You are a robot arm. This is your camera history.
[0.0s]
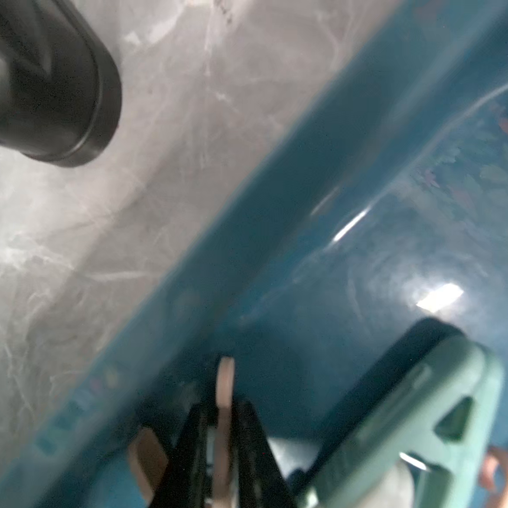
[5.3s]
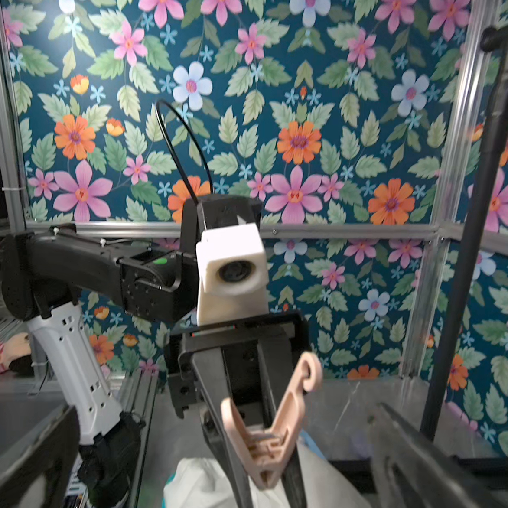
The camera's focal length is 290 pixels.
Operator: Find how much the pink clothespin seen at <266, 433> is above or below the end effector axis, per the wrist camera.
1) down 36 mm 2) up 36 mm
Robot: 1
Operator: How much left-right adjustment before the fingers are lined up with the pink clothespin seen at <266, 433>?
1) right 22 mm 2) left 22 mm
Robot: 1
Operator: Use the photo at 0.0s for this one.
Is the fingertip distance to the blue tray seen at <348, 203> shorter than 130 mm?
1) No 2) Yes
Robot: 2
